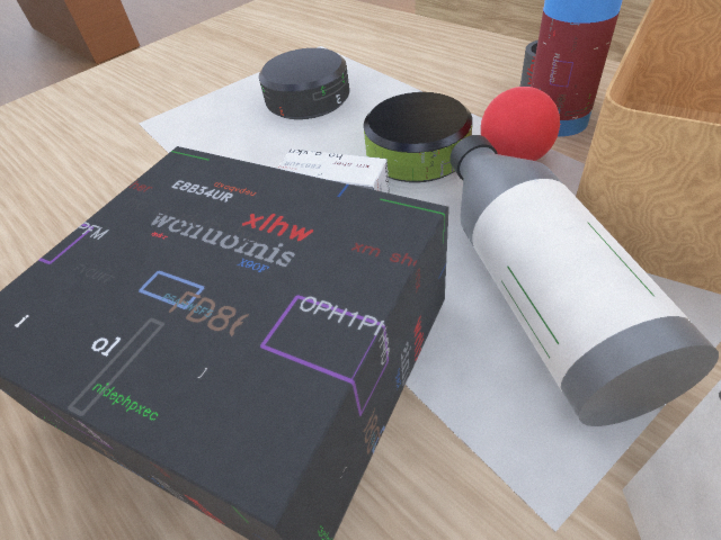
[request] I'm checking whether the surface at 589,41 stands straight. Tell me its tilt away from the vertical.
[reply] 0°
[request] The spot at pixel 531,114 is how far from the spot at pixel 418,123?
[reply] 0.081 m
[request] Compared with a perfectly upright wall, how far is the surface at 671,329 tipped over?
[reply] 78°
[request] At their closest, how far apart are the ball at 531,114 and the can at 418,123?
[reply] 0.006 m
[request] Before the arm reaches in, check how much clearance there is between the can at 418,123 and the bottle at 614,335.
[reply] 0.015 m
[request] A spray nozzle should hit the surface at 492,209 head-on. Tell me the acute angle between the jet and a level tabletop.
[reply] 42°
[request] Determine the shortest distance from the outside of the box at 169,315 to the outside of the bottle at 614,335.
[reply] 0.023 m
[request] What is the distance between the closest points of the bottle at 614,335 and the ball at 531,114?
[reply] 0.012 m
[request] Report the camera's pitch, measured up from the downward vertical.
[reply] 43°
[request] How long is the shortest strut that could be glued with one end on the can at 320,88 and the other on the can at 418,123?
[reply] 0.066 m
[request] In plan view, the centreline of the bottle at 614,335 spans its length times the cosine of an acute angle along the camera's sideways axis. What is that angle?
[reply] 76°
